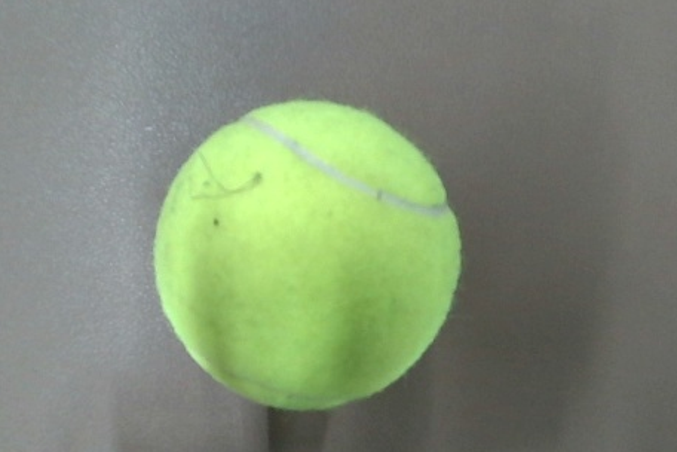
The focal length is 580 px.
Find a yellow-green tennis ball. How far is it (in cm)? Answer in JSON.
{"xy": [309, 232], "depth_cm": 10.1}
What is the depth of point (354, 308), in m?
0.105
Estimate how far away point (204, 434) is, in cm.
15.6
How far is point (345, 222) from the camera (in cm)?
10.1
